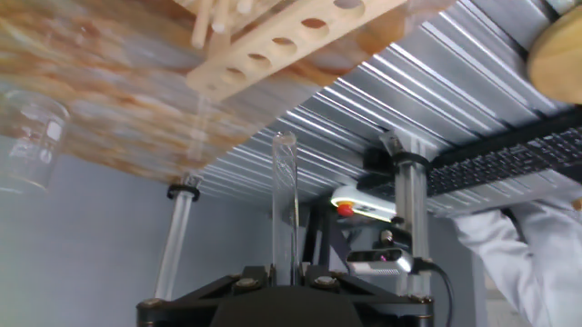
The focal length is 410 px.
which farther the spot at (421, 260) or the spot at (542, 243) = spot at (542, 243)
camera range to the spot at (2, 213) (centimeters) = 80.8
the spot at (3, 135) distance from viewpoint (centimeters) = 52.7
